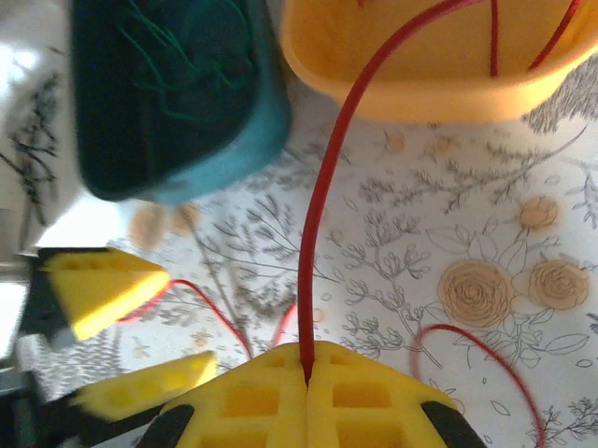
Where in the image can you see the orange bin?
(420, 84)

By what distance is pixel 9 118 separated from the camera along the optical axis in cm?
39.5

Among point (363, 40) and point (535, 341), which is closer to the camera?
point (535, 341)

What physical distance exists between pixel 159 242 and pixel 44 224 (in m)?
0.153

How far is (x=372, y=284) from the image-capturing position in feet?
0.758

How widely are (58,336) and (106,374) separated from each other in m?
0.121

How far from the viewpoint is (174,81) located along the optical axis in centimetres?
32.7

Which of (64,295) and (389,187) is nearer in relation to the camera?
(64,295)

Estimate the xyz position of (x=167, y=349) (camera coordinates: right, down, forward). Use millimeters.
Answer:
(-105, 99, 285)

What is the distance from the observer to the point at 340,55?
0.260 metres

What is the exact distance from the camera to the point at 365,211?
0.791 feet

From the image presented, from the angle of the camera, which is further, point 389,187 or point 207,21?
point 207,21

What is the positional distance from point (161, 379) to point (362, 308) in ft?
0.406

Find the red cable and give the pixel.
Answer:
[315,205]

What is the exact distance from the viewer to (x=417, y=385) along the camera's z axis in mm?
68

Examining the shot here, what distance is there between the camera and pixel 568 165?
0.199m

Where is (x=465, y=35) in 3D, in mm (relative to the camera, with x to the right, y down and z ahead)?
(105, -121, 231)

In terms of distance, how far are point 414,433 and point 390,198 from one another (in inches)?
7.52

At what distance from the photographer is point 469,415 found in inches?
7.77
